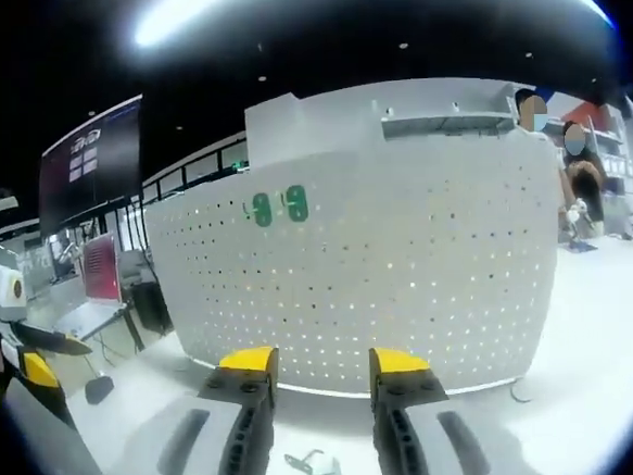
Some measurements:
The depth of pixel (306, 57) is 6.3 feet.
The depth of pixel (151, 283) is 7.0 feet.
The depth of pixel (507, 194) is 0.6 feet.
The depth of pixel (166, 108) is 7.3 feet.
The depth of pixel (510, 255) is 0.7 feet.
The depth of pixel (162, 85) is 5.7 feet.
